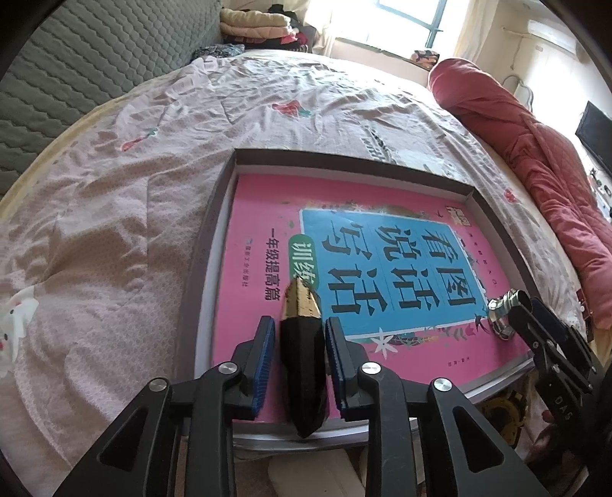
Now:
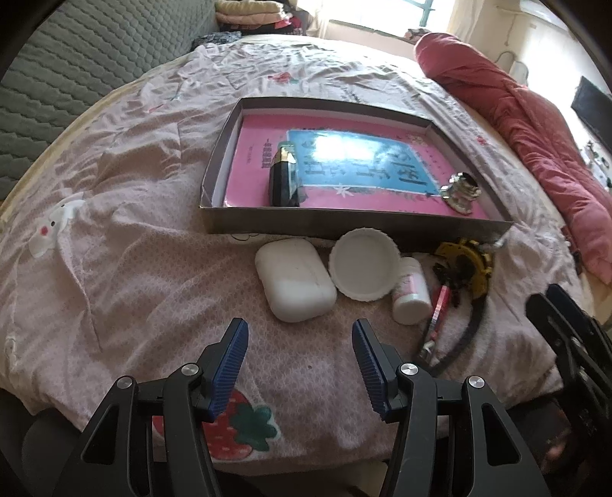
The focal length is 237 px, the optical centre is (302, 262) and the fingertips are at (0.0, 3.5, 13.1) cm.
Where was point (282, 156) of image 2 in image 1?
[299, 302]
